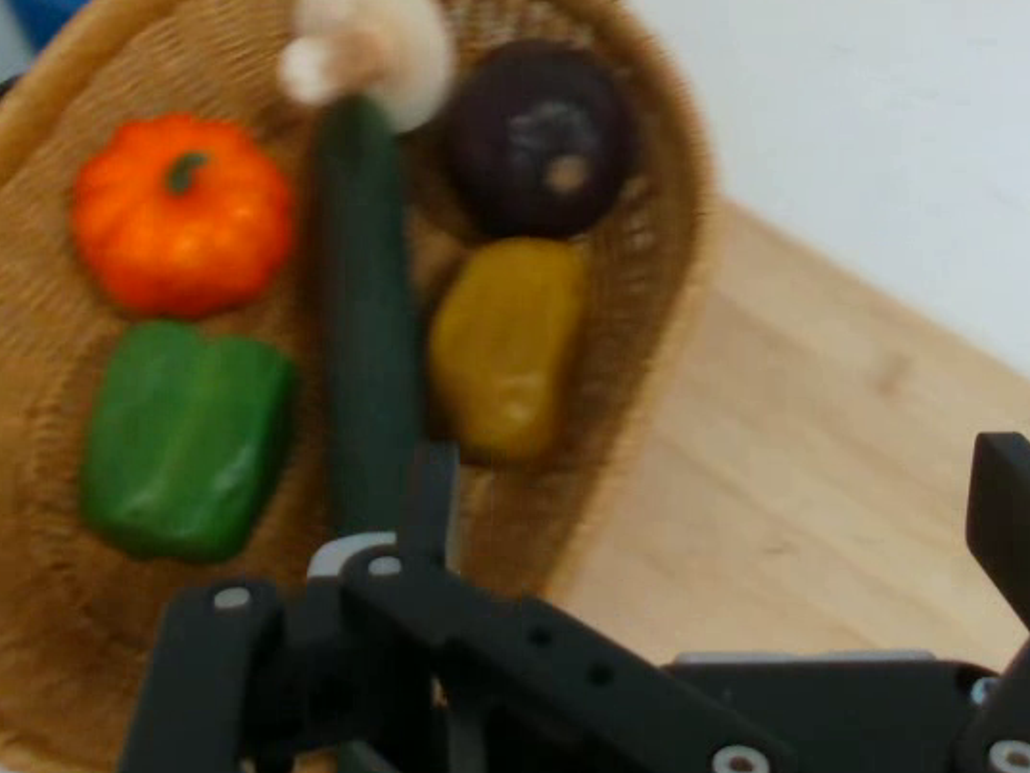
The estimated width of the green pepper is 6.9 cm.
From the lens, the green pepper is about 39.3 cm away.
